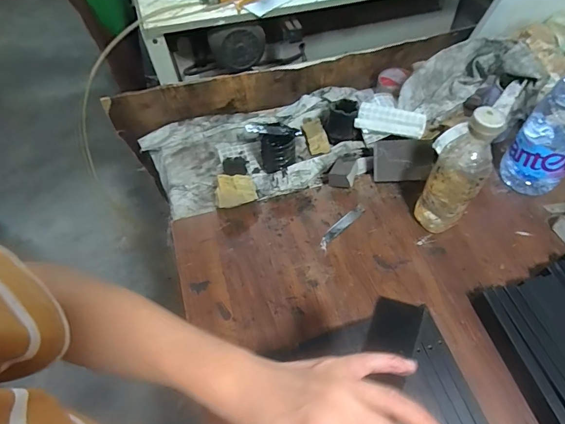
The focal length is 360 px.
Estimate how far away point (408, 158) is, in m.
0.63
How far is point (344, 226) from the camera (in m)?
0.61
